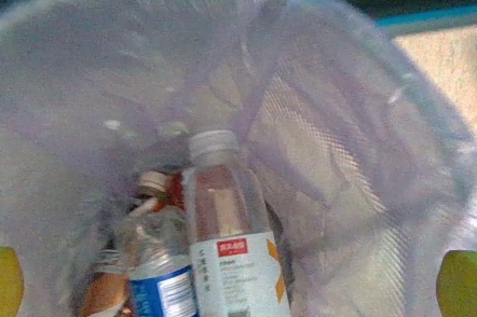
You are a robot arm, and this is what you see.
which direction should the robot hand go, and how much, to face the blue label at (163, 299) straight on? It needs 49 mm to the left and 194 mm down.
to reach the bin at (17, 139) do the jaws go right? no
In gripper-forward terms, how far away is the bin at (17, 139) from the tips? About 124 mm.
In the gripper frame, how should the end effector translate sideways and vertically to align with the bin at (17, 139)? To center the bin at (17, 139) on the tool axis, the gripper moves 113 mm to the left and 39 mm down.
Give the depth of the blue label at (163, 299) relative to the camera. The camera is 318 mm from the blue label at (163, 299).
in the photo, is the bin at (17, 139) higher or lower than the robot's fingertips In the photo, the bin at (17, 139) appears higher than the robot's fingertips.
